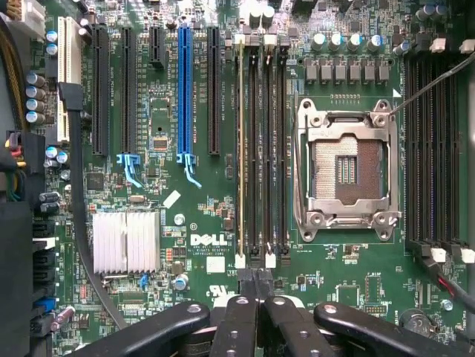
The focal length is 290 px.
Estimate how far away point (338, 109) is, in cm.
21.4
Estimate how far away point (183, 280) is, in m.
0.211
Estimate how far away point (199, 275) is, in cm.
21.3
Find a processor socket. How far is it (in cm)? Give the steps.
Location: (345, 172)
Opposite edges: (346, 112), (347, 229)
Apparent size = sqrt((347 - 346)^2 + (229 - 112)^2) = 117 px
True size: about 8.4 cm
Depth = focal length * true size / apparent size = 290 * 8.4 / 117 = 20.8 cm
